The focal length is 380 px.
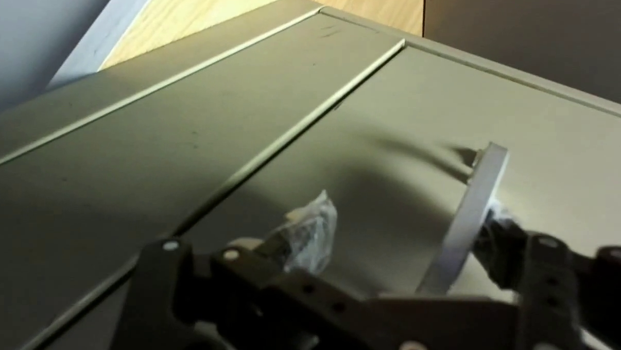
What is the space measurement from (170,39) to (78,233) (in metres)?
0.171

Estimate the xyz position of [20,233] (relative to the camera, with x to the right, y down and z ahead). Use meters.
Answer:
(-0.114, 0.023, 0.149)

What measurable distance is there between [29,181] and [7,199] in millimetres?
11

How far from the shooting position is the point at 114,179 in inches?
6.89

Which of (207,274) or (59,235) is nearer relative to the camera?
(207,274)

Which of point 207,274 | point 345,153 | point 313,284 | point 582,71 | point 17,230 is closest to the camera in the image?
point 313,284

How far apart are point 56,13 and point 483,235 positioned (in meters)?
0.268

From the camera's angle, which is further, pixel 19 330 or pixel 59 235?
pixel 59 235

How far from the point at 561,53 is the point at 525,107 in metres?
0.577

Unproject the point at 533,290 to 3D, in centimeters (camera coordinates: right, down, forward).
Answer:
(5.2, 2.7, 8.7)

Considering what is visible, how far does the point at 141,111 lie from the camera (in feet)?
0.701

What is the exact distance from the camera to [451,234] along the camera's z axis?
0.447ft

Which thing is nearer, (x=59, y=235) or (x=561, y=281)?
(x=561, y=281)

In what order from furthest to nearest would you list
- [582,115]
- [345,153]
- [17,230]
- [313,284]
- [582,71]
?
[582,71] → [582,115] → [345,153] → [17,230] → [313,284]

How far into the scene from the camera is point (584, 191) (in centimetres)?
20.6

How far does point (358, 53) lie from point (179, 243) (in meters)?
0.225

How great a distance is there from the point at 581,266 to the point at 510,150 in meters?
0.130

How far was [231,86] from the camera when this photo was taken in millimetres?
242

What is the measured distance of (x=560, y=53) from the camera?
0.711m

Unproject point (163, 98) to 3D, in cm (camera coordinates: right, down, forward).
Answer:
(-8.7, -4.5, 22.4)

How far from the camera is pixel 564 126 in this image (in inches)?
9.86

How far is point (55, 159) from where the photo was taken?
18.0 cm

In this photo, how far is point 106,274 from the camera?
0.141m
